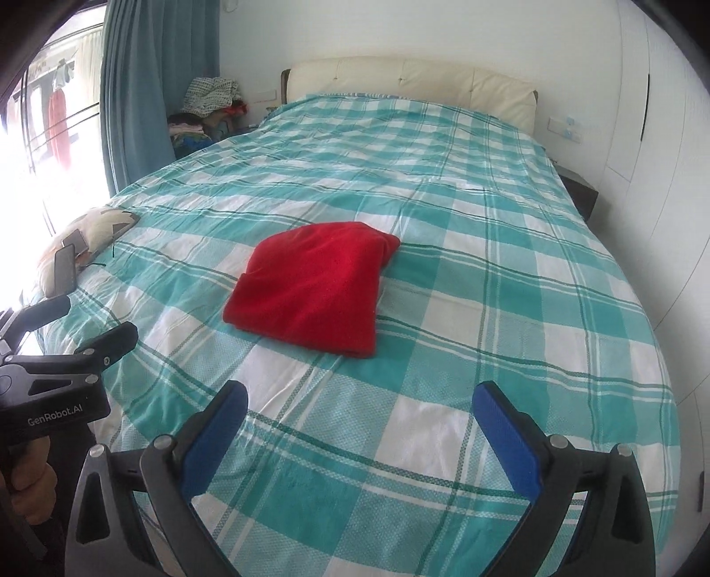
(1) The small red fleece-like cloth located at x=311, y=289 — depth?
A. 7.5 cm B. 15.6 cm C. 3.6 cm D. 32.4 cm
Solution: D
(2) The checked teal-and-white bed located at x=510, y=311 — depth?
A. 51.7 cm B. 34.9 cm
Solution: B
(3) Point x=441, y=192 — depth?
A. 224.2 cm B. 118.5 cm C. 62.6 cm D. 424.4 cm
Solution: C
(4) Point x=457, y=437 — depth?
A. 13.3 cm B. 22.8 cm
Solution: B
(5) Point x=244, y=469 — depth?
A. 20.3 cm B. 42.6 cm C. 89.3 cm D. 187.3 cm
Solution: A
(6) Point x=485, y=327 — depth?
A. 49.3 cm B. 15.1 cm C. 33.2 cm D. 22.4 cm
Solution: C
